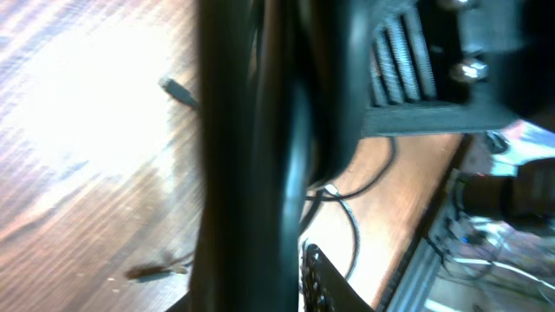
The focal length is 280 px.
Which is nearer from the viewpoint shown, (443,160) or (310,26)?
(310,26)

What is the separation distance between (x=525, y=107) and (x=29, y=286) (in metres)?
0.312

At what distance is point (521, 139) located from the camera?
91.4cm

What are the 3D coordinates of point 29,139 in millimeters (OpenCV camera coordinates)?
(-193, -13, 216)

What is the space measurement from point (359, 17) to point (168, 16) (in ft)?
0.854

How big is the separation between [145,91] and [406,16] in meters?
0.239

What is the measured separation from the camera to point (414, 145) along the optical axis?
1.383 feet

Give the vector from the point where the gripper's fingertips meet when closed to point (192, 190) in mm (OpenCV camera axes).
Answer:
(-81, -1, 176)

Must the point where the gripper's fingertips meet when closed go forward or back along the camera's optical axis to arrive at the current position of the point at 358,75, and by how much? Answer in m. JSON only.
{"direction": "back", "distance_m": 0.028}

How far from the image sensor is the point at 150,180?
0.834 feet

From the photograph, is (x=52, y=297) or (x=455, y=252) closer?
(x=52, y=297)

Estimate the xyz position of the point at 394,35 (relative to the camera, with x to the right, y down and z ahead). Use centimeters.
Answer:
(3.2, -3.4, 7.8)

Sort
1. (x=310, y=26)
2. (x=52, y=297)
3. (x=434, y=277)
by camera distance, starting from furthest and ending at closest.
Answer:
1. (x=434, y=277)
2. (x=52, y=297)
3. (x=310, y=26)

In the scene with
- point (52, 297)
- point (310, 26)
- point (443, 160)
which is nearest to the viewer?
point (310, 26)

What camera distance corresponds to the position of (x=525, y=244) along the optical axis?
1.311 m

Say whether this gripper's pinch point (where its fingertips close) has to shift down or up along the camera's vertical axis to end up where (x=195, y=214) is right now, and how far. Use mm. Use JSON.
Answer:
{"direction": "down", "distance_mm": 22}

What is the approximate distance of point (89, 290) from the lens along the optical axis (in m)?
0.229

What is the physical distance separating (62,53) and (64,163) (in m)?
0.091

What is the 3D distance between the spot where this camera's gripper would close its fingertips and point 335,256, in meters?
0.273

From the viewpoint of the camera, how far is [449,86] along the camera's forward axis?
8.1cm

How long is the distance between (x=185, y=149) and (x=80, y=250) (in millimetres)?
118

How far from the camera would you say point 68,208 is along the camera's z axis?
8.87 inches

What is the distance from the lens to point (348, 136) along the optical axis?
73mm

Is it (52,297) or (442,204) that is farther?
(442,204)

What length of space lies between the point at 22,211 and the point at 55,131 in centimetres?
6.5

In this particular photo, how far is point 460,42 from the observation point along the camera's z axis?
7.3 centimetres

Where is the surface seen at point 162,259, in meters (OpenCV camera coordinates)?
(-0.105, 0.094, 0.255)
